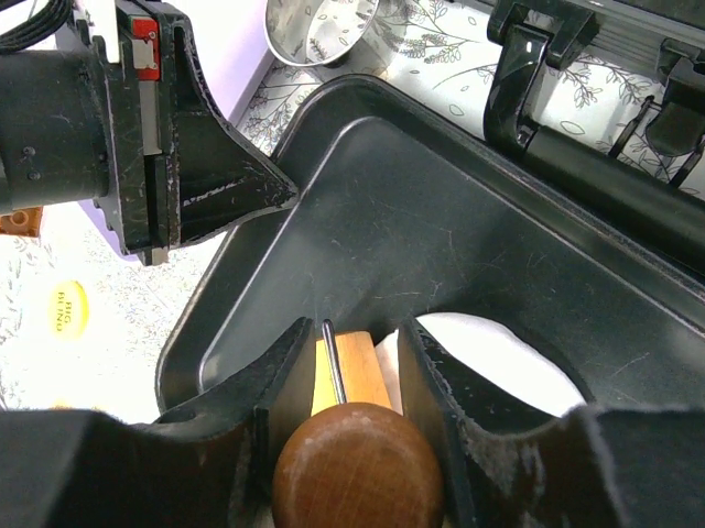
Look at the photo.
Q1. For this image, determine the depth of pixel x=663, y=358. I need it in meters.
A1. about 0.18 m

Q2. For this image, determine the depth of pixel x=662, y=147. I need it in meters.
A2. about 0.17 m

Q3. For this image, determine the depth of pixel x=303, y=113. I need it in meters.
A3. about 0.25 m

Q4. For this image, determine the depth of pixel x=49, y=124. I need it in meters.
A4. about 0.16 m

